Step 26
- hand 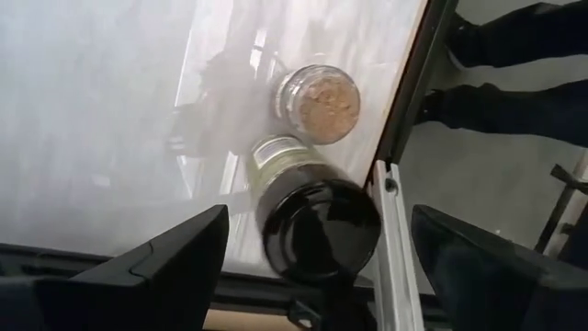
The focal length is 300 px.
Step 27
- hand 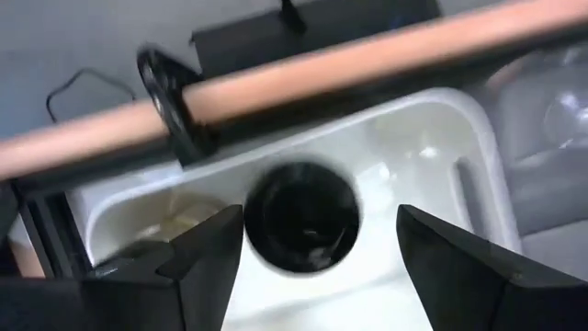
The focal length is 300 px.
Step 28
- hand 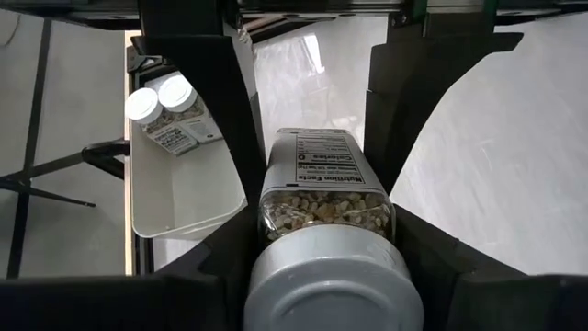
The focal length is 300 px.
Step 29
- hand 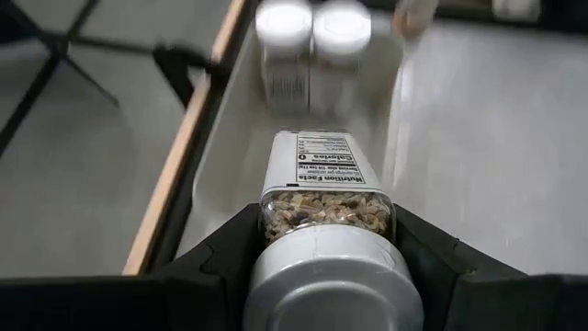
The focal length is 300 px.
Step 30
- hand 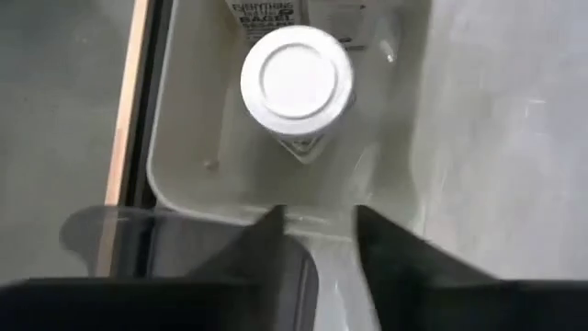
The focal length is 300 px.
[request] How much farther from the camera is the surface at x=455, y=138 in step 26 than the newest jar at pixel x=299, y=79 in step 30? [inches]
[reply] 37.8
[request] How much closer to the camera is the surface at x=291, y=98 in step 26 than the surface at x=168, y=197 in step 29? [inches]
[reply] 5.7
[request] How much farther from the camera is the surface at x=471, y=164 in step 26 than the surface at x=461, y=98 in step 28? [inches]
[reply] 28.4
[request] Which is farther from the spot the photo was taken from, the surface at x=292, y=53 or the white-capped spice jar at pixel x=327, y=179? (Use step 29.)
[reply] surface at x=292, y=53
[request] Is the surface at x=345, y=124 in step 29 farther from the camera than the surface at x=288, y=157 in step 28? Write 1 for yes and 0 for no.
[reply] 1
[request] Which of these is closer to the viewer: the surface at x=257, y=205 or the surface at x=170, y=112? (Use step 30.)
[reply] surface at x=170, y=112
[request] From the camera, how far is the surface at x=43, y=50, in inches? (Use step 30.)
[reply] 46.5
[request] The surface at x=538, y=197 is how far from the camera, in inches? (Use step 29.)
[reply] 11.0
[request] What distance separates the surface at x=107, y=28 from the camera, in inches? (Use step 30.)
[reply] 45.6
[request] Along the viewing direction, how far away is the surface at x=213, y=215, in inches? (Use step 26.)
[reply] 3.7
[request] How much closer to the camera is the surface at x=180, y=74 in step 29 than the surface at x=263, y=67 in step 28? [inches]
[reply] 4.7
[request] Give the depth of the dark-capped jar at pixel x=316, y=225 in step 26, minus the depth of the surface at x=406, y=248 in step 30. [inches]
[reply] 1.2
